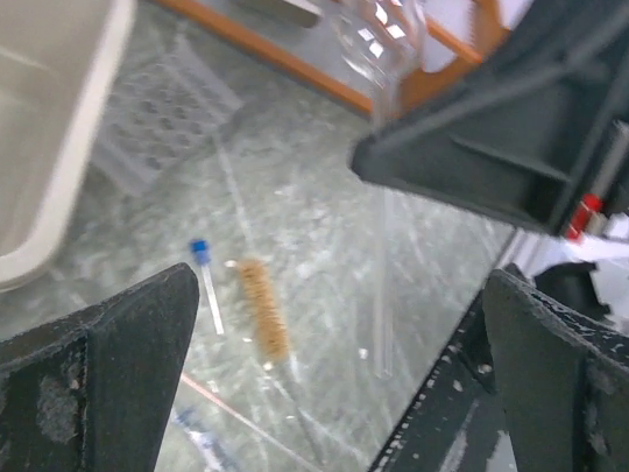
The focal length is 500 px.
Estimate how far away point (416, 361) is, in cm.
54.0
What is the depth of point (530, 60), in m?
0.187
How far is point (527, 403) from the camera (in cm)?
10.9
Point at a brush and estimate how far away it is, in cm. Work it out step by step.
Pixel: (252, 269)
Edges: (247, 259), (305, 439)
Size in pixels = sqrt((305 - 247)**2 + (439 - 259)**2) = 189 px
True size ~ 16.3 cm
Distance = focal length * true size / size in pixels = 500 * 16.3 / 189 = 43.1 cm
